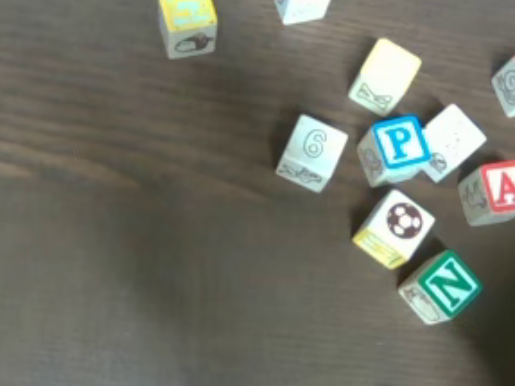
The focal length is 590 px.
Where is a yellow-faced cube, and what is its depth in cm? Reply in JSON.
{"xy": [187, 18], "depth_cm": 34.0}
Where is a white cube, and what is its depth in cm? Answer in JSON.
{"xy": [314, 146], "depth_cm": 33.1}
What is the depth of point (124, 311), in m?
0.33
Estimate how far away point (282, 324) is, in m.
0.34
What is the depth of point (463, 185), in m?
0.36
